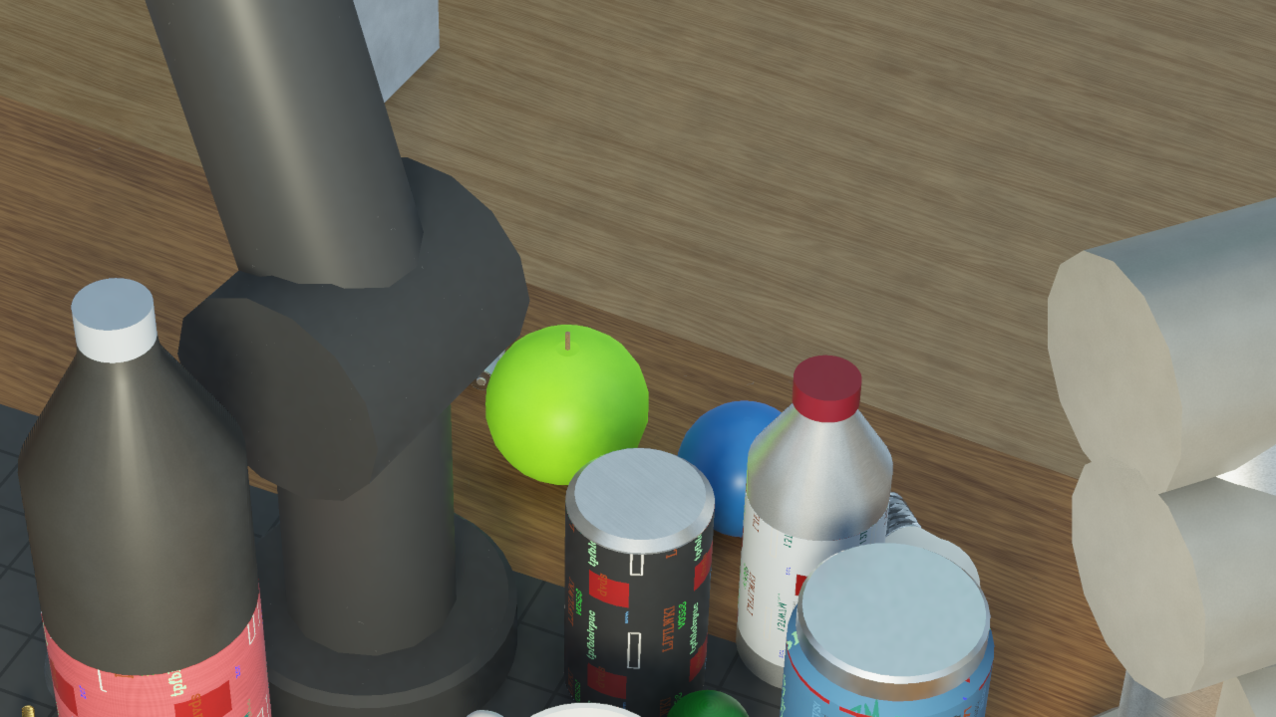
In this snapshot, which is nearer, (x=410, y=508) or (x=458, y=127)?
(x=410, y=508)

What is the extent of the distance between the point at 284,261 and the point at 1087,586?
352 mm

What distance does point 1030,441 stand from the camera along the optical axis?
2.56 metres

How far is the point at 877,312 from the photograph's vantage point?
2.68 m

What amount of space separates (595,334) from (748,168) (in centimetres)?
143.3

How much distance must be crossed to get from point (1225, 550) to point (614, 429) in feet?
1.30

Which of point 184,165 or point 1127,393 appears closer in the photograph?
point 1127,393

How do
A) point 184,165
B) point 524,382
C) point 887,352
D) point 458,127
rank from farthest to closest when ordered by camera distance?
point 458,127 → point 887,352 → point 184,165 → point 524,382

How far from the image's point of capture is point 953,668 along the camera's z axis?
1.19m

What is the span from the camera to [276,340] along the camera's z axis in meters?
1.17

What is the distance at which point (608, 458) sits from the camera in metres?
1.28

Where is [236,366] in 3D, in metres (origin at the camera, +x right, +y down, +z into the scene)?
(-0.167, 0.004, 1.195)

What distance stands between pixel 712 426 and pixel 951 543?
12.8cm

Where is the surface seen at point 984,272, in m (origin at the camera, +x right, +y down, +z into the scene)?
(0.329, -0.082, 2.730)

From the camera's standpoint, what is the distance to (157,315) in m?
1.54

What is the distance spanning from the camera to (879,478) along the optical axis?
127.6 cm

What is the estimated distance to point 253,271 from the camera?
46.47 inches
